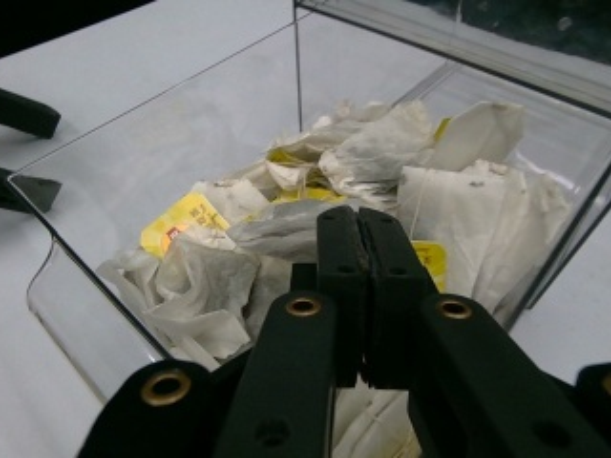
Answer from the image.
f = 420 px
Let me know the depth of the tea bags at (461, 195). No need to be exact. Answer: 0.15 m
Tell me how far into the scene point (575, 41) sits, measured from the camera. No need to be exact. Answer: 0.28 m
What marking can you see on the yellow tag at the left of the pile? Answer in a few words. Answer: Small print and a red mark
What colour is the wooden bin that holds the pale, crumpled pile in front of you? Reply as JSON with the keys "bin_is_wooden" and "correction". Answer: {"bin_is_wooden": false, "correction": "The bin isn't wooden; it looks like clear, colourless plastic."}
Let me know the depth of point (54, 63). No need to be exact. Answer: 0.38 m
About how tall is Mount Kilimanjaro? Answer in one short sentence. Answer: Mount Kilimanjaro rises about 5,895 metres above sea level.
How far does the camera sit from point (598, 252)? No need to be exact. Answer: 0.22 m
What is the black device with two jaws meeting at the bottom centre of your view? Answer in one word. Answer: Gripper
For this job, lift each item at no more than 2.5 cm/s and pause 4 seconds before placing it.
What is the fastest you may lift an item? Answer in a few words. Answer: 2.5 cm/s
